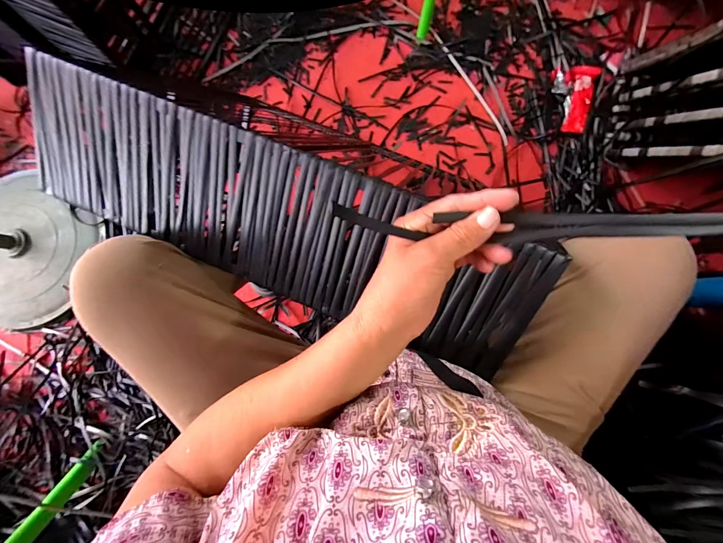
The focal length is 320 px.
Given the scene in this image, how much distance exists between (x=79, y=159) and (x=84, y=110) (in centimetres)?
6.7

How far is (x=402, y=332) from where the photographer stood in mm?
250

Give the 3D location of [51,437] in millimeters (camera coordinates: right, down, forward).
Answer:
(-784, 419, 809)

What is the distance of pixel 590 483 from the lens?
214 millimetres

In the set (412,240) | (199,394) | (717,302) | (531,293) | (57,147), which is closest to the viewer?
(412,240)

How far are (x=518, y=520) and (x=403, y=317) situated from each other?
0.135m

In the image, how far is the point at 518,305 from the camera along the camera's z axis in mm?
355

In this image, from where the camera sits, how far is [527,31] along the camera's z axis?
972mm

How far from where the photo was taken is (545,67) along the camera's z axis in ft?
3.079

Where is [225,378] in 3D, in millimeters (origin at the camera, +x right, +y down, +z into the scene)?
(-171, 133, 401)

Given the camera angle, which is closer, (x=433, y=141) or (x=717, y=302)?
(x=717, y=302)

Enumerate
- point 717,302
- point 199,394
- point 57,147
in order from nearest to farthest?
point 199,394, point 57,147, point 717,302

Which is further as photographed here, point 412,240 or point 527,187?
point 527,187

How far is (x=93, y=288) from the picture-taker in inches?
13.70

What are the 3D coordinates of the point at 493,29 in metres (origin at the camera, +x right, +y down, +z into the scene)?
(0.397, -0.731, 0.966)

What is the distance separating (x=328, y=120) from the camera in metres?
0.937

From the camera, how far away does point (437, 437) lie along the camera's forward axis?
0.802 ft

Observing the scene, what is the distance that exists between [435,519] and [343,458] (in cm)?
6.4

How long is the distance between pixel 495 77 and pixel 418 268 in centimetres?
96.9

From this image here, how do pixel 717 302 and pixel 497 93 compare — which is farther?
pixel 497 93

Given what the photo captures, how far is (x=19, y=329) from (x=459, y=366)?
3.762 ft

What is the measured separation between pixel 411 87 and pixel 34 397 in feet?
4.391

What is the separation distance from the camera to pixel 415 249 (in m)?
0.234
